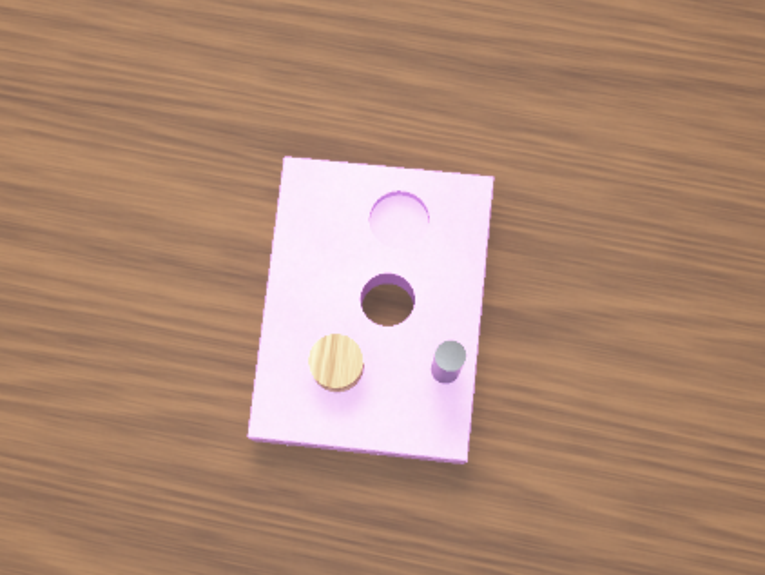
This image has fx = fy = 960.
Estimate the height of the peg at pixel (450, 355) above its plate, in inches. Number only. 1.2
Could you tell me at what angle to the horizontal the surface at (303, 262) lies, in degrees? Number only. 0
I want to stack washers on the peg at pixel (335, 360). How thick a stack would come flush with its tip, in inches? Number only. 0.5
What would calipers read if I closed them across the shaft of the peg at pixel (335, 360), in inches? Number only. 0.9
